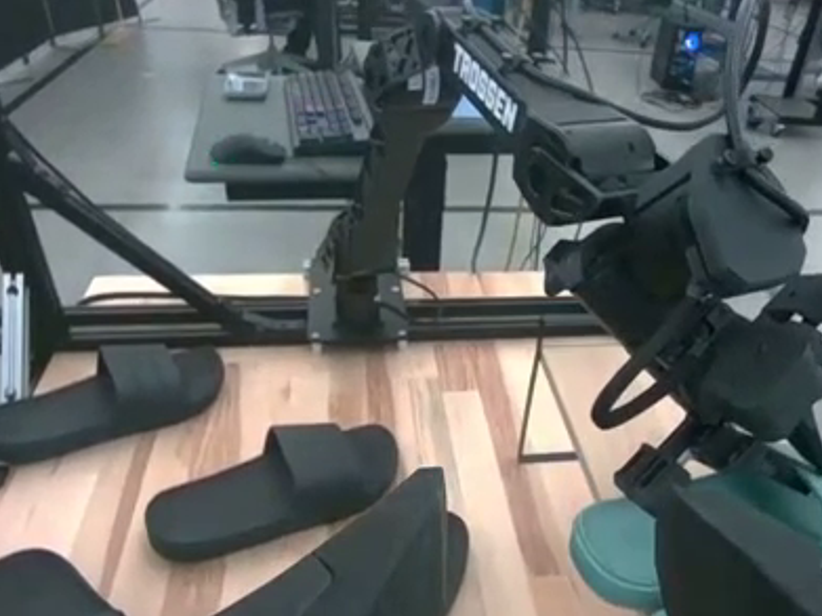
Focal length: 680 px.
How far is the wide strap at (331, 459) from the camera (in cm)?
63.5
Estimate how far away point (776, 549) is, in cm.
7.6
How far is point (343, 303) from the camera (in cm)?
85.7
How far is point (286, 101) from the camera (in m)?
1.345
